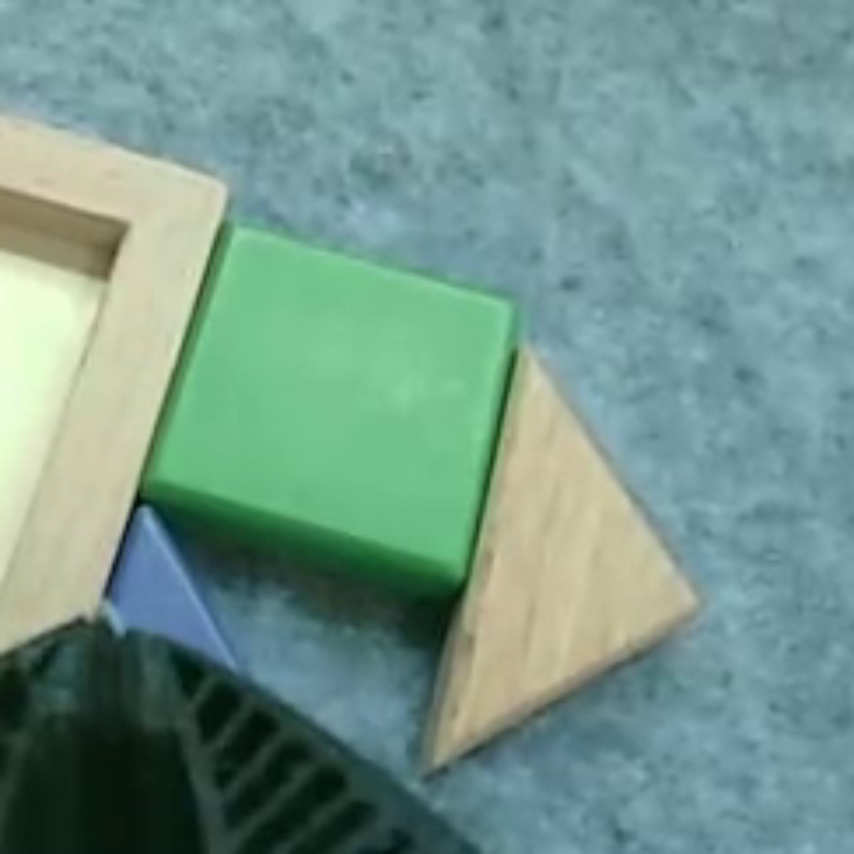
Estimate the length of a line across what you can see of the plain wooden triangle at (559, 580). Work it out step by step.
Real size ≈ 2.4 cm
Endpoints: (473, 559), (694, 614)
Size in the image = √((694 - 473)² + (614 - 559)²) = 228 px
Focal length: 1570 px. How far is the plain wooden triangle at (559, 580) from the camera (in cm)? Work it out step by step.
Depth = focal length · real size / size in the image = 1570 · 2.4 / 228 = 16.5 cm
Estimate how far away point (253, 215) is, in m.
0.192
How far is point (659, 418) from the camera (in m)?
0.186
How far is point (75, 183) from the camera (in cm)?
18.2
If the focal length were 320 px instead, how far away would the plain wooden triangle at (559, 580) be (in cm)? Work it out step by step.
Depth = focal length · real size / size in the image = 320 · 2.4 / 228 = 3.4 cm
